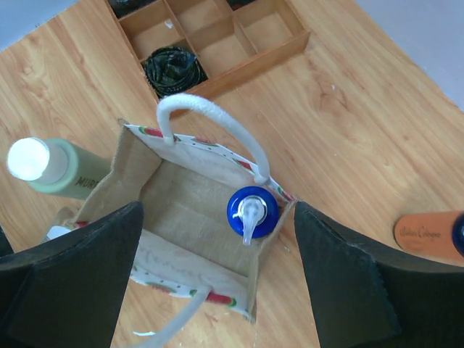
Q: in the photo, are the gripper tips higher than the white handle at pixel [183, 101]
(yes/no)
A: no
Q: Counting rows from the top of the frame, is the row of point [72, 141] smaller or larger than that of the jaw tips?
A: smaller
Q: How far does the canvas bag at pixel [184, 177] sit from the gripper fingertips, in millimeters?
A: 305 mm
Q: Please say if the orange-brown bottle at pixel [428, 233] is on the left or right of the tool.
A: right
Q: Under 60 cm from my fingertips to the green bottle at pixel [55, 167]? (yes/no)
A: yes
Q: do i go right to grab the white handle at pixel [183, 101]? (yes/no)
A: no
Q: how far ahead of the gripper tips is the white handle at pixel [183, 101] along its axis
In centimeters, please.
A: 7.8 cm
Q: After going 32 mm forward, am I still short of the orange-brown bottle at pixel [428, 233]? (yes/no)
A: yes
